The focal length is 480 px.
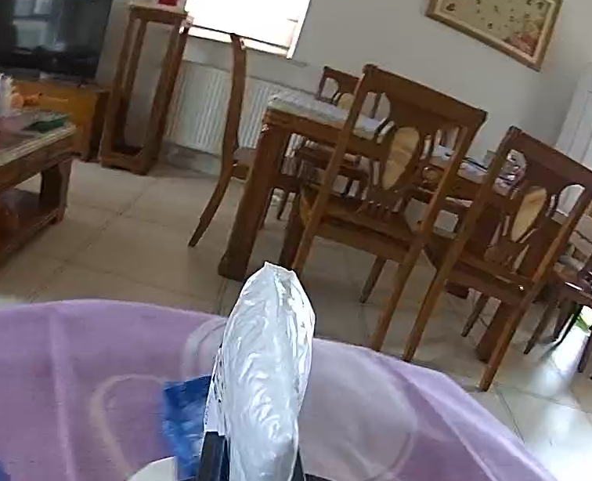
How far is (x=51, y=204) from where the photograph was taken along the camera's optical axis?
200.7 cm

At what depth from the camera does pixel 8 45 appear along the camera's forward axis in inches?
113.66

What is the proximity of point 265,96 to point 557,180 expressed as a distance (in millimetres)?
2255

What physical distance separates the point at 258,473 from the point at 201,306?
1.784m

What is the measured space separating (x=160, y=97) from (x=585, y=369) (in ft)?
10.610

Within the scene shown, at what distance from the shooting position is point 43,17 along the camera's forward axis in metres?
2.854

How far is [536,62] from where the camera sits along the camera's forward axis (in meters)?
3.323

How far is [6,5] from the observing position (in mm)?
2797

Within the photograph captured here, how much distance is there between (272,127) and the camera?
1864 mm

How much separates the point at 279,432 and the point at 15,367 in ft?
0.758

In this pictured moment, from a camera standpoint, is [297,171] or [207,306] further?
[297,171]

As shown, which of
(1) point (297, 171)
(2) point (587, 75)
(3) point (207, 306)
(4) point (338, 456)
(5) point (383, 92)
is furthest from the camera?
(2) point (587, 75)

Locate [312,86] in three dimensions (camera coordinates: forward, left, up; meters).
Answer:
(3.443, -0.131, 1.134)

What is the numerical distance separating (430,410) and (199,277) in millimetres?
1763

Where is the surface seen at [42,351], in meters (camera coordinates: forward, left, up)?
(0.268, 0.158, -0.065)

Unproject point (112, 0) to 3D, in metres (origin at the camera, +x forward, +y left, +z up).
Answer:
(2.880, 1.187, 1.707)

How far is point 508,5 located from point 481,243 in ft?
7.953

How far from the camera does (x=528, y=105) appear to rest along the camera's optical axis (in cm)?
344.3

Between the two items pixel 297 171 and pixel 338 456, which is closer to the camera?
pixel 338 456

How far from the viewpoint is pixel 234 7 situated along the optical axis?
326.1cm

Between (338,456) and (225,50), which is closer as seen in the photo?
(338,456)

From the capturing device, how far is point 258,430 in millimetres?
89

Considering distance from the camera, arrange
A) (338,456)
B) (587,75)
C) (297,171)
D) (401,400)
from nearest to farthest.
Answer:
(338,456)
(401,400)
(297,171)
(587,75)
